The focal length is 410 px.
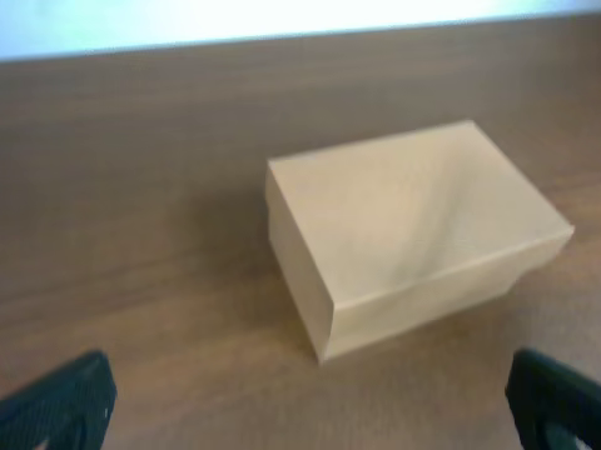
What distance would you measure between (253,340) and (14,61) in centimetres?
51.7

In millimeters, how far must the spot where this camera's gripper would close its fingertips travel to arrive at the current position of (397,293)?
171

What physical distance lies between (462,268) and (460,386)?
4.50 inches

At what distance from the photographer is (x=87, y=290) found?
0.351m

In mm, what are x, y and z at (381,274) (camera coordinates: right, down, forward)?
(51, 31, 256)

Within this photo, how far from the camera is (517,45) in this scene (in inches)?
26.75

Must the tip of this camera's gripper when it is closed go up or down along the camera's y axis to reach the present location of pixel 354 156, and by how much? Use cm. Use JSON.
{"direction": "up", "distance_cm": 8.8}

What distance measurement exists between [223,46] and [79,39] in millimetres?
196

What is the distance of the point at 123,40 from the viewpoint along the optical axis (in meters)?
0.589

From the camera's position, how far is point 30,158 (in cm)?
44.5

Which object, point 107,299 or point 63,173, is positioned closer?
point 107,299

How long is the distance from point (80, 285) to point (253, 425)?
19.0 centimetres

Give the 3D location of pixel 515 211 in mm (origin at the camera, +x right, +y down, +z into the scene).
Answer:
(160, -10, 296)

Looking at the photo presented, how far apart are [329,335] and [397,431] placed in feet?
0.316

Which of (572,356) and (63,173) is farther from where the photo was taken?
(63,173)

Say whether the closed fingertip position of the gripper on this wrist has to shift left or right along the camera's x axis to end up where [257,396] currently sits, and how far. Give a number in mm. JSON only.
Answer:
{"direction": "left", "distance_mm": 35}

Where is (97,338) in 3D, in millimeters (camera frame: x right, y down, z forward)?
(-161, 90, 326)

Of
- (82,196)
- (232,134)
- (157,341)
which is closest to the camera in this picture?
(157,341)

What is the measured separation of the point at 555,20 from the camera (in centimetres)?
75.5

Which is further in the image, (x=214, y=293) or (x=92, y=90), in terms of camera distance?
(x=92, y=90)

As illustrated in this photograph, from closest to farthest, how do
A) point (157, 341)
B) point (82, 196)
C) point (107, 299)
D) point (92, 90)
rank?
point (157, 341) < point (107, 299) < point (82, 196) < point (92, 90)

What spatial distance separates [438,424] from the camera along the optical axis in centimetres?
29.9

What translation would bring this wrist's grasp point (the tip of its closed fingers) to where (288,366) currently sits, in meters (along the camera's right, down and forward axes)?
(-0.012, 0.078, 0.224)

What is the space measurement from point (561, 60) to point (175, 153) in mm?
640

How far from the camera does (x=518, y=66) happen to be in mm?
634

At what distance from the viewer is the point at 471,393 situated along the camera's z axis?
313mm

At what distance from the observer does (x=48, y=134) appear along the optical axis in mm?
469
